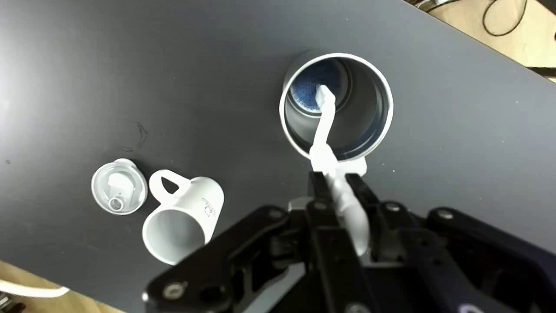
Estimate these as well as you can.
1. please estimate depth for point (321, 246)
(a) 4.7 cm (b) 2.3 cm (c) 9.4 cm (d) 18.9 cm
c
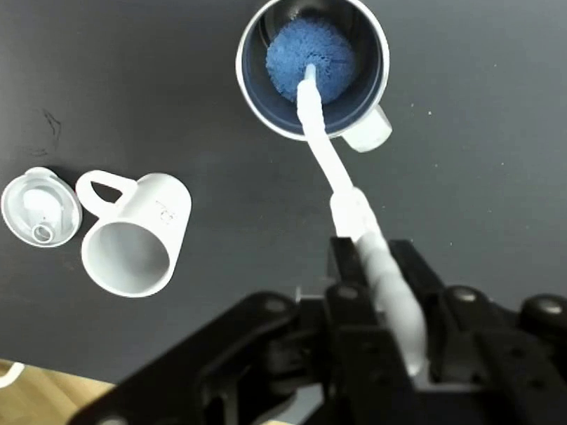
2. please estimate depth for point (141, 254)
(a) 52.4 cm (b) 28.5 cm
a
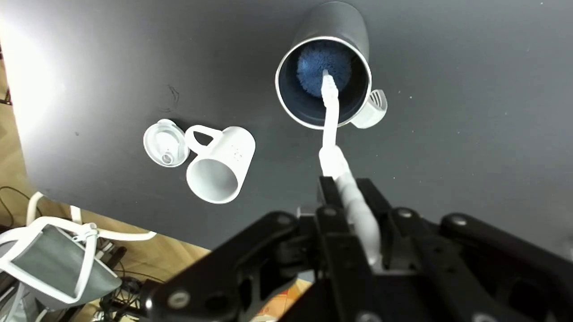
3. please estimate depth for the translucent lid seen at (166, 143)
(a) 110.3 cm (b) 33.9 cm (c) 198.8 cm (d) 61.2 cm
d
